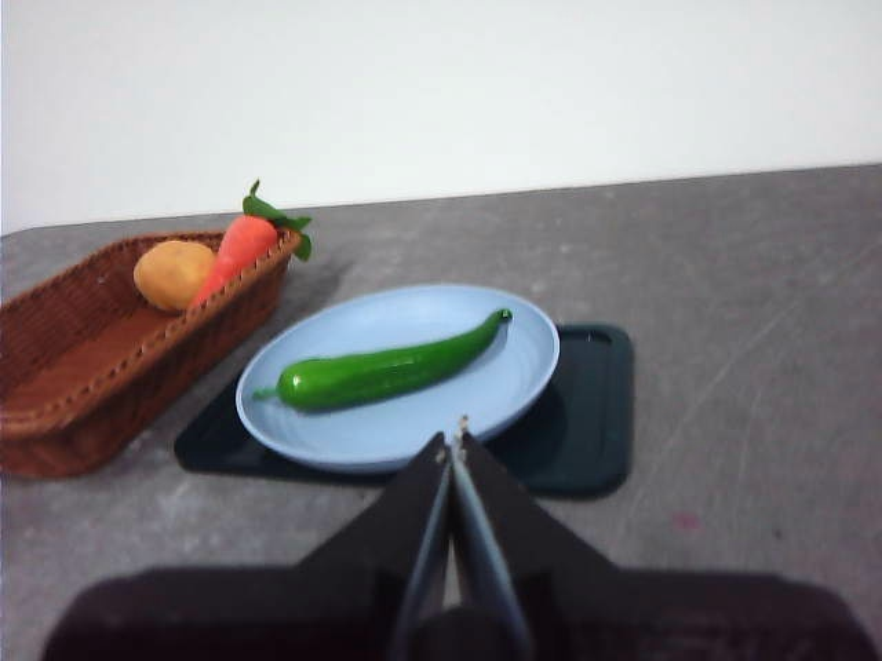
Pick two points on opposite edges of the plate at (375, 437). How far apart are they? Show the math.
Actual size ≈ 19.0 cm
Opposite edges: (245, 426), (553, 326)
Size in pixels = √((553 − 245)² + (426 − 326)²) = 324 px
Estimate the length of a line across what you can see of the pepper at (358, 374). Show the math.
Actual size ≈ 13.8 cm
Opposite edges: (278, 396), (491, 340)
Size in pixels = √((491 − 278)² + (396 − 340)²) = 220 px
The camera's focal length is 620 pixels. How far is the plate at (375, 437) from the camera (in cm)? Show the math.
Distance from the camera = focal length × actual size / size in pixels = 620 × 19.0 / 324 = 36.4 cm
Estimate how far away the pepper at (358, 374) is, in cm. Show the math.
Distance from the camera = focal length × actual size / size in pixels = 620 × 13.8 / 220 = 38.9 cm
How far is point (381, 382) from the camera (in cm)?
37.5
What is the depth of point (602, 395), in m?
0.365
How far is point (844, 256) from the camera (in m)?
0.480
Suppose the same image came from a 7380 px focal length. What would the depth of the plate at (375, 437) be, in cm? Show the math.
Distance from the camera = focal length × actual size / size in pixels = 7380 × 19.0 / 324 = 432.8 cm
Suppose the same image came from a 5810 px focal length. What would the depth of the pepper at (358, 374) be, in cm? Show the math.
Distance from the camera = focal length × actual size / size in pixels = 5810 × 13.8 / 220 = 364.4 cm
